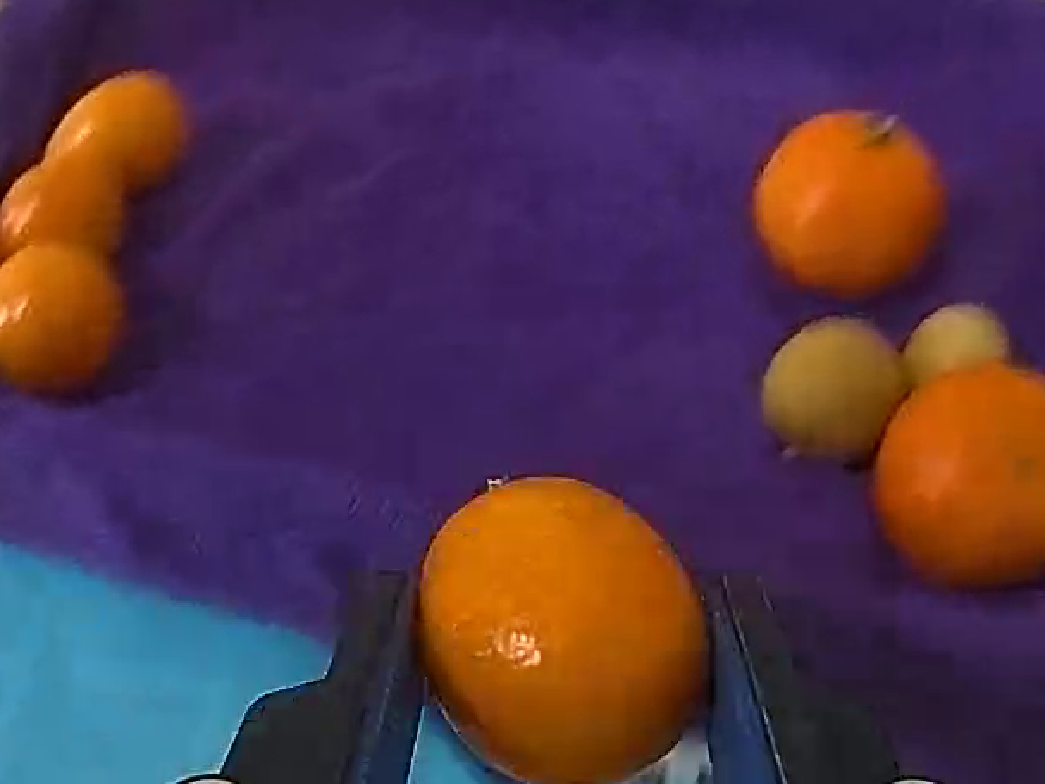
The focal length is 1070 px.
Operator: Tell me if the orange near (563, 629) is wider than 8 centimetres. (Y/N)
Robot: N
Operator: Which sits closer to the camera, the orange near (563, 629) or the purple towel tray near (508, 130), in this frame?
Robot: the orange
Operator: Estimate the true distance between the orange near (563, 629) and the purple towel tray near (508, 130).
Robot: around 20.1 centimetres
